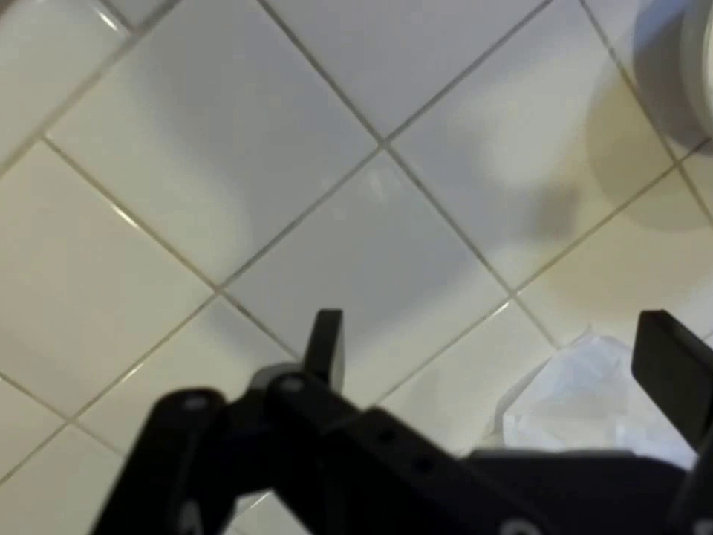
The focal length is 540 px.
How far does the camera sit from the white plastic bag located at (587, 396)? 12.6 inches.
